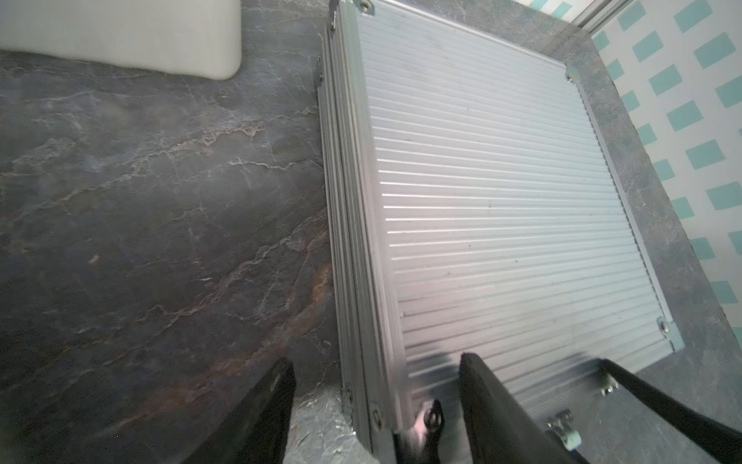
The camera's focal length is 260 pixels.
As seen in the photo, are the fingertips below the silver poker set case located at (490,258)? Yes.
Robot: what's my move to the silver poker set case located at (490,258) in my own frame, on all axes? Right 0.055 m / up 0.020 m / forward 0.040 m.
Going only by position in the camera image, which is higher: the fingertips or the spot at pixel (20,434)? The fingertips.
